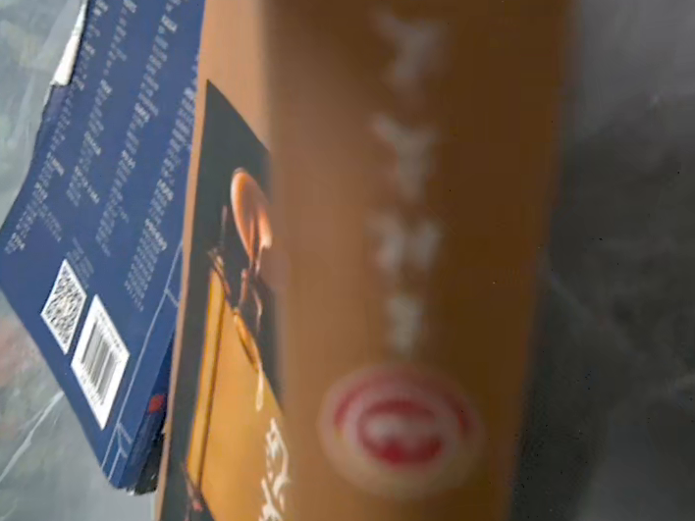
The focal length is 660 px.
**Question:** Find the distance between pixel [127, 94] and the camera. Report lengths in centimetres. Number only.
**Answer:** 22.5

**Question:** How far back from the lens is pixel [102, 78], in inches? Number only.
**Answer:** 9.4

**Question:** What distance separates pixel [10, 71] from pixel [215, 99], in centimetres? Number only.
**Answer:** 32.4

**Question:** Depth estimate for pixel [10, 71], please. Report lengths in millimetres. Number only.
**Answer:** 429

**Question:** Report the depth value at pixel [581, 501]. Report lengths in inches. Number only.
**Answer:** 5.0

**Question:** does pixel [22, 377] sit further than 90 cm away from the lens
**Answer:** no

